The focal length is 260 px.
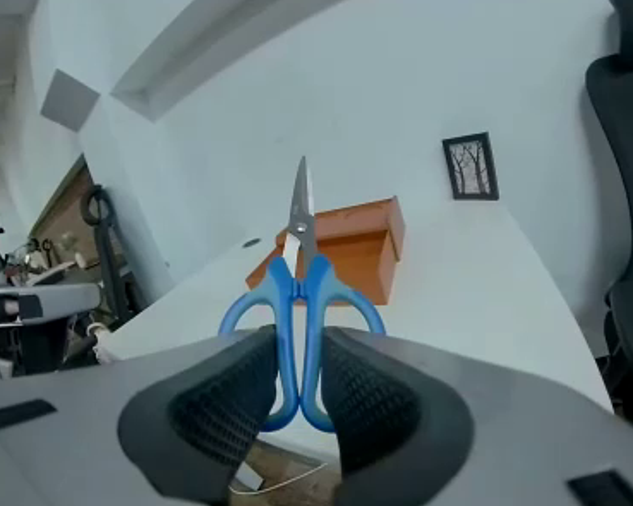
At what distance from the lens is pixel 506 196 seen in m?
0.601

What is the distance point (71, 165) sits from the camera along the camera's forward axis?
1.226m

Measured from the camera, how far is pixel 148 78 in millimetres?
776

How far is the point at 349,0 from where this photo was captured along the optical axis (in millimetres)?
478

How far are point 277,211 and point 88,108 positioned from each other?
99.8 centimetres

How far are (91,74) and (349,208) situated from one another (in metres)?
1.142

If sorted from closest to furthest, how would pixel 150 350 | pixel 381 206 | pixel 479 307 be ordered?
pixel 479 307
pixel 150 350
pixel 381 206

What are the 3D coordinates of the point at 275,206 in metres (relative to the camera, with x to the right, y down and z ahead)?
(-0.143, -0.159, 0.882)

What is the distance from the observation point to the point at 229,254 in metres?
0.857

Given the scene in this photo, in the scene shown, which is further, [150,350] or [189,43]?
[189,43]

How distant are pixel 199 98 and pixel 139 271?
0.892 m

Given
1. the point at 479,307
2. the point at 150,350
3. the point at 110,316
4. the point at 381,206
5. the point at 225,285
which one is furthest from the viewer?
the point at 110,316

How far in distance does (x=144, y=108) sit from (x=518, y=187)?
140.9 centimetres

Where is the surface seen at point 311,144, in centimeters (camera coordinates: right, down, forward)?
(-1.3, -32.0, 72.5)

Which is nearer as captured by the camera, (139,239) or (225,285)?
(225,285)

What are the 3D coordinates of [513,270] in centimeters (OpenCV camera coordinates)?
(29.4, 3.7, 34.8)

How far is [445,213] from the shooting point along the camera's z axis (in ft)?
1.960

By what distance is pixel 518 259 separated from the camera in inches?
14.22

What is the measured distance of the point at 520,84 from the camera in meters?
0.455

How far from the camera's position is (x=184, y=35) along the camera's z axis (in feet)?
1.959

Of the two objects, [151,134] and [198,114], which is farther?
[151,134]

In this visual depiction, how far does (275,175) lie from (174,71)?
23.97 inches

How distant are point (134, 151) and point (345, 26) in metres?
0.934
